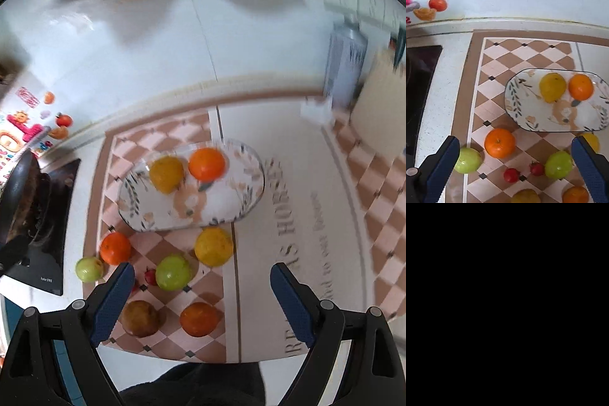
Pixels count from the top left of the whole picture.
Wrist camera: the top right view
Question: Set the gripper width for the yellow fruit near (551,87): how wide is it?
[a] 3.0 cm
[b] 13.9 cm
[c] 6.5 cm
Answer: c

